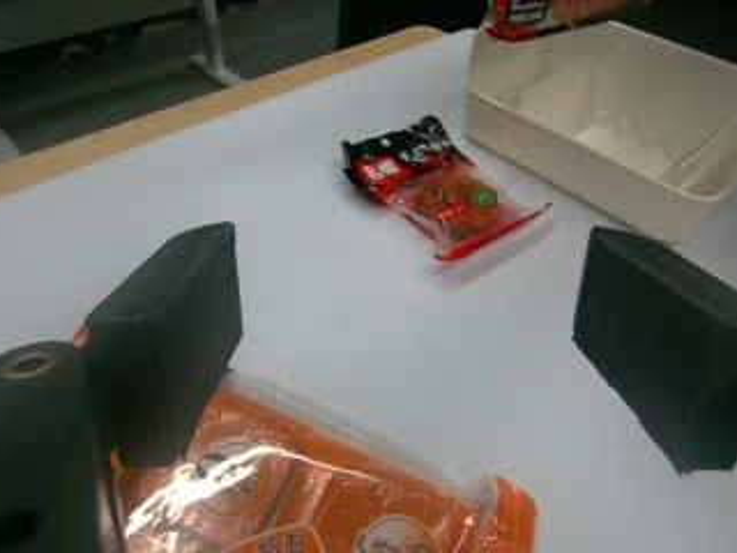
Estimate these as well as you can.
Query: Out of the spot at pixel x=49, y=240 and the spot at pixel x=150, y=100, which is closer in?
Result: The spot at pixel x=49, y=240
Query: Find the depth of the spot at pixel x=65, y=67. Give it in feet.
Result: 6.1 feet
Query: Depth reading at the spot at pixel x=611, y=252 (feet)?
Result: 0.3 feet
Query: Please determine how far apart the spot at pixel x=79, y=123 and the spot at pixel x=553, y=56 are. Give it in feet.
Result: 5.3 feet
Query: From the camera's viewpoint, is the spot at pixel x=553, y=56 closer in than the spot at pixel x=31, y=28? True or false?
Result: True
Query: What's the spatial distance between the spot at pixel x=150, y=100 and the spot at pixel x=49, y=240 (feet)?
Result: 5.3 feet
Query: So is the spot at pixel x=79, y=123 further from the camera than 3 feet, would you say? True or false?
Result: True
